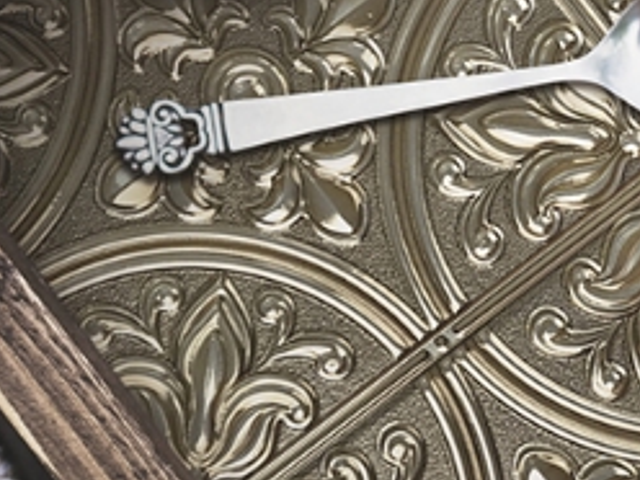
Q: Whats the length of the spoon handle at pixel column 308, row 114
Give it in cm.
A: 9.6 cm.
Q: Tell me how far it is between the spoon handle at pixel column 308, row 114 and the silver teaspoon at pixel column 628, row 63. Give it in cm.
A: 6.5 cm.
